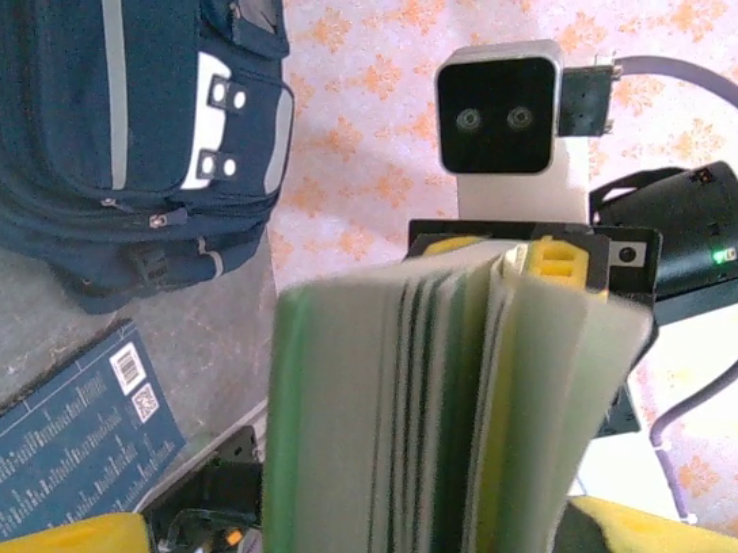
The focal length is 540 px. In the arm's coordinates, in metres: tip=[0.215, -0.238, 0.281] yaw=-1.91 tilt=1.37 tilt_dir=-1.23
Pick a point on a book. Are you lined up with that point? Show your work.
Book: pixel (87, 439)
Going straight down, the gripper lands: left of the picture
Error right in the picture ≈ 0.221 m
Error up in the picture ≈ 0.019 m
Picture right, in the arm's axes = (cos(yaw), sin(yaw)) = (cos(-1.91), sin(-1.91)) = (-0.333, -0.943)
Picture up, in the arm's axes = (-sin(yaw), cos(yaw)) = (0.943, -0.333)
Move = error right × picture right + error up × picture up = 0.221 × (-0.333, -0.943) + 0.019 × (0.943, -0.333) = (-0.056, -0.215) m
Goal = tip + move = (0.215, -0.238) + (-0.056, -0.215) = (0.159, -0.453) m
Distance to move = √((-0.056)² + (-0.215)²) = 0.222 m
Lined up (within 0.02 m)? 0.222 ≥ 0.02, so no
